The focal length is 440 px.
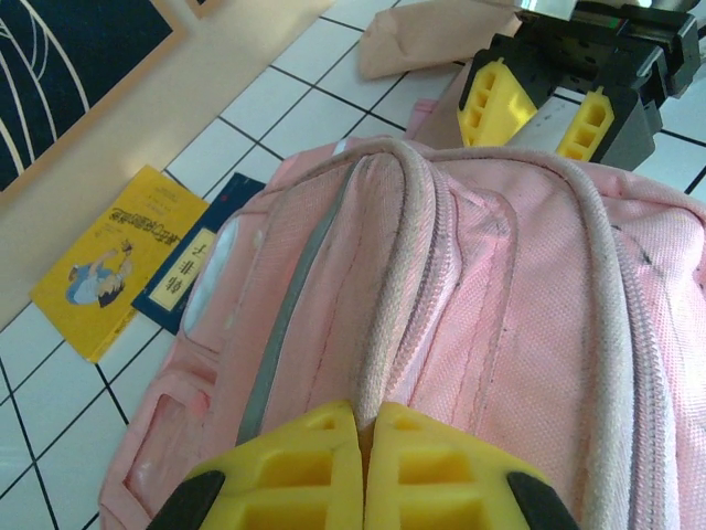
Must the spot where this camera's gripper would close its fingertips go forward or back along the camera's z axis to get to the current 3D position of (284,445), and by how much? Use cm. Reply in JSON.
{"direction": "back", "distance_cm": 2.2}

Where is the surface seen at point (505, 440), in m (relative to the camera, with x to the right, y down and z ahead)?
(0.036, 0.040, 0.101)

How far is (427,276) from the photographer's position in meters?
0.099

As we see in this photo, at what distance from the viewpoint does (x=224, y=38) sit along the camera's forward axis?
1.747 feet

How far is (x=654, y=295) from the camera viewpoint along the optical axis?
0.108 meters

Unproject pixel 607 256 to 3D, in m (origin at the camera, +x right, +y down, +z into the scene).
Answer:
(0.064, -0.003, 0.107)

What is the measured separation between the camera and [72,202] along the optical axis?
51.5 centimetres

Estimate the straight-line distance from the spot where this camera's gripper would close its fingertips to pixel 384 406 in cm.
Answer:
1.1

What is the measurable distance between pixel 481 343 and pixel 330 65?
51.5cm

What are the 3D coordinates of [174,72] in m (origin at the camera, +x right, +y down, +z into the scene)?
(-0.210, -0.232, 0.516)

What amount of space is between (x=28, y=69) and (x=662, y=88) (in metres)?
0.530

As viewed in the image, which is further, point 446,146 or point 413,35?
point 413,35

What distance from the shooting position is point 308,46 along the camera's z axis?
0.578 metres

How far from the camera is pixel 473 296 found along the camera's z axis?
11.3 centimetres

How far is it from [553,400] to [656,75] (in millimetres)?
201

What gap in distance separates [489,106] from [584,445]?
22.5 cm

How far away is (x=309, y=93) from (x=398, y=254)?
1.598ft

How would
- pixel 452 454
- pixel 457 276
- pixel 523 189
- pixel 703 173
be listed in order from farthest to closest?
pixel 703 173
pixel 523 189
pixel 457 276
pixel 452 454

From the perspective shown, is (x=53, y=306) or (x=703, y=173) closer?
(x=703, y=173)

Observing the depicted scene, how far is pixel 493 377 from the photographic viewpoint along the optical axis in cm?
10.7

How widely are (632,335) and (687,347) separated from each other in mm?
20

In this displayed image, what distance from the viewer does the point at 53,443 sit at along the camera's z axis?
16.94 inches

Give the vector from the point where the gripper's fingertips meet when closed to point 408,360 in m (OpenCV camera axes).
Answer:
(0.011, -0.014, 0.000)

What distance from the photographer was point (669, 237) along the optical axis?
4.62 inches

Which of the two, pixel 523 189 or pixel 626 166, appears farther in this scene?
pixel 626 166

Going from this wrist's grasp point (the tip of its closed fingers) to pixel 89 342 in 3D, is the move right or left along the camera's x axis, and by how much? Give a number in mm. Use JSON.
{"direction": "left", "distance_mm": 278}

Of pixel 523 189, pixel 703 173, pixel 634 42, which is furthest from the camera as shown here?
pixel 703 173
